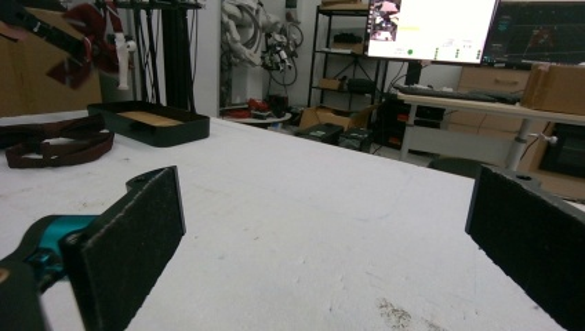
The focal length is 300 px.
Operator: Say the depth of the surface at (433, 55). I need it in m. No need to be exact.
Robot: 1.57 metres
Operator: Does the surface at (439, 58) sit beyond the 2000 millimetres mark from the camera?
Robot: Nope
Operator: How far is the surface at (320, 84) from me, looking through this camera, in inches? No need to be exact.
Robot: 123 inches
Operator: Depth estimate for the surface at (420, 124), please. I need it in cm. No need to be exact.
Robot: 255 centimetres
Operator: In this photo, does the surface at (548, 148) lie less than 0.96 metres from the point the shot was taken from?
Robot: Nope
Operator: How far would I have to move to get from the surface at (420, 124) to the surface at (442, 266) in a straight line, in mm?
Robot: 2564 millimetres
